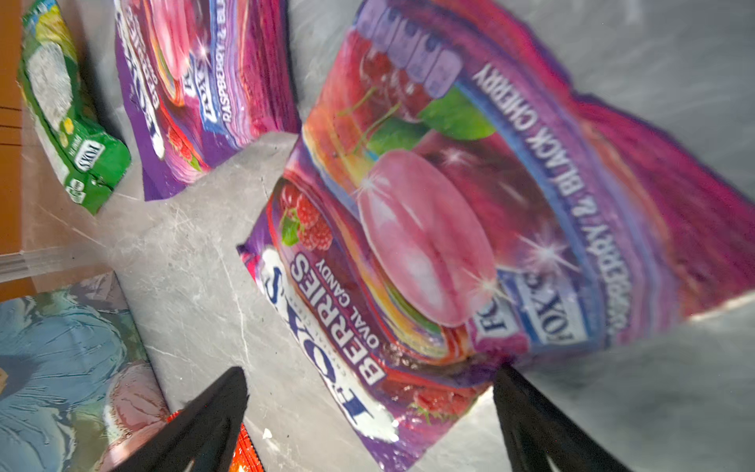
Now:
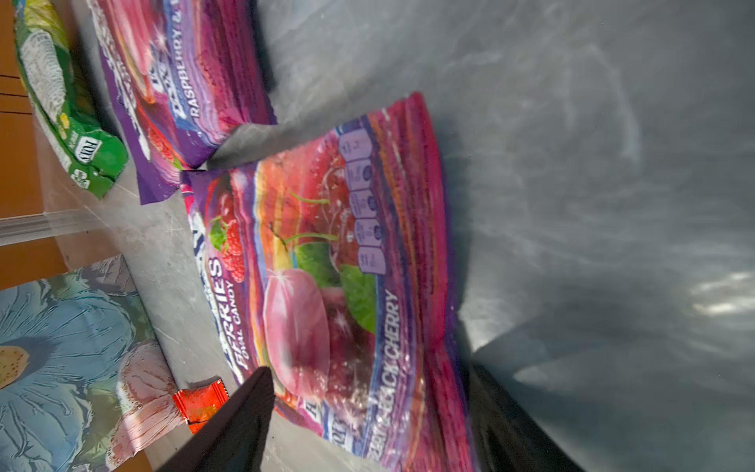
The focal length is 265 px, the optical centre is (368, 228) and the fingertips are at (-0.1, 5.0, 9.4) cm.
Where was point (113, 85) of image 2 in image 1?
[128, 87]
